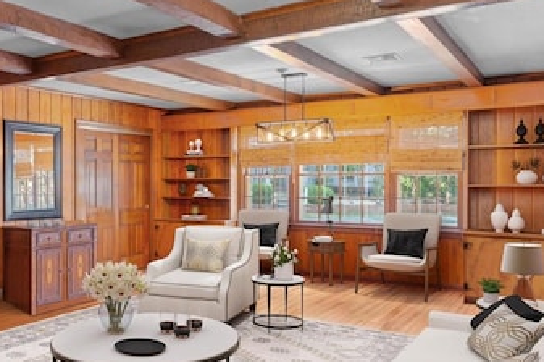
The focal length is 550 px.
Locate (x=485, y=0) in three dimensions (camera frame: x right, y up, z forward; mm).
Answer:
(1190, 1028, 3485)

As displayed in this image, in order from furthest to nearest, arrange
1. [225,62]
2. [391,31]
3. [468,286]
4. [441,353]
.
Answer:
[468,286] → [225,62] → [391,31] → [441,353]

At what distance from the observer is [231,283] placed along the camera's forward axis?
16.9 feet

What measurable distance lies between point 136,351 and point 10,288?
3.67 metres

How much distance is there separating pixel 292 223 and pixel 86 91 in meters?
3.56

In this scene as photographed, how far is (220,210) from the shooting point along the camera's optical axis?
9104 mm

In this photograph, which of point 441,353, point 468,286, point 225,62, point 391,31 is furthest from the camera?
point 468,286

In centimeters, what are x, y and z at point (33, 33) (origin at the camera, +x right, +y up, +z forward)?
(-171, 106, 378)

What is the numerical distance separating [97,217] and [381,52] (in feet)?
14.8

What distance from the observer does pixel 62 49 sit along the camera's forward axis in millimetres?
4944

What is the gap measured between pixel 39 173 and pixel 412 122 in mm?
4889

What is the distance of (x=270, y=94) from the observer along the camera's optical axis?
731 centimetres

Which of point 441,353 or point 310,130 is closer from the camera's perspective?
point 441,353

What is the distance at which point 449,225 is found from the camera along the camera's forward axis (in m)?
7.63

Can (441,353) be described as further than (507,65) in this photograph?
No

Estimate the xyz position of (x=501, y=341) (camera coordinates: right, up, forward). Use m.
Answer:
(1.15, -0.83, 3.08)

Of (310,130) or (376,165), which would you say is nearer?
(310,130)

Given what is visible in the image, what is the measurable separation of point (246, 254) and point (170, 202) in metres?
4.03

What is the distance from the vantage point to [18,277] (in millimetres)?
5822

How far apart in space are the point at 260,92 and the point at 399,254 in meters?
2.62

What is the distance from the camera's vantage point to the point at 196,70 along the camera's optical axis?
5645 millimetres

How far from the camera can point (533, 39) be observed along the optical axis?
5.39 m

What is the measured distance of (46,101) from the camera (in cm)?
683
